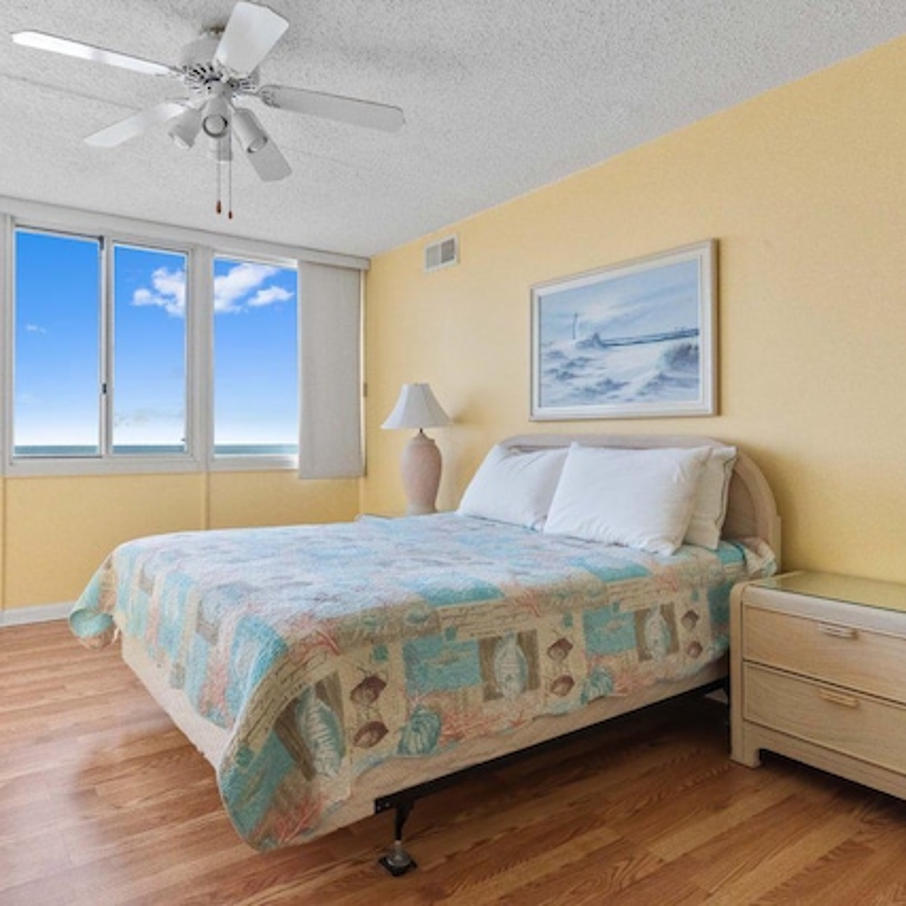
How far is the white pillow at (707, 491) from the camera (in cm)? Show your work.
Edge pixels: (725, 445), (700, 548)
Actual span ≈ 41.3 cm
Span in the image = √((725 - 700)² + (548 - 445)²) = 106 px
Focal length ≈ 640 px
Depth = focal length × actual span / span in the image = 640 × 41.3 / 106 = 249.4 cm
